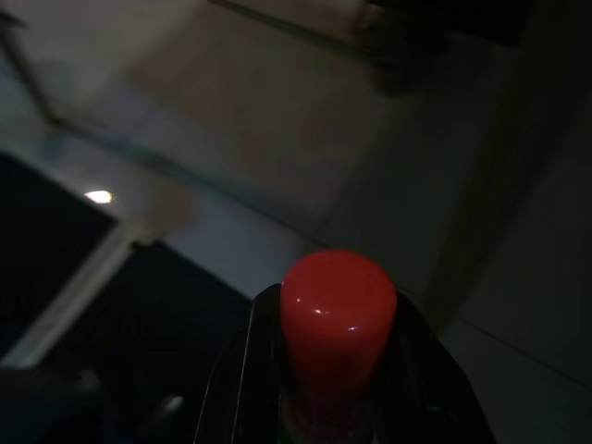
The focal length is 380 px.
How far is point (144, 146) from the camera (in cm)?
89.7
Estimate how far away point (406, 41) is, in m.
0.916
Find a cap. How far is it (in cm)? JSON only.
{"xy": [338, 305], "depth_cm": 6.9}
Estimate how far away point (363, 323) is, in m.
0.068
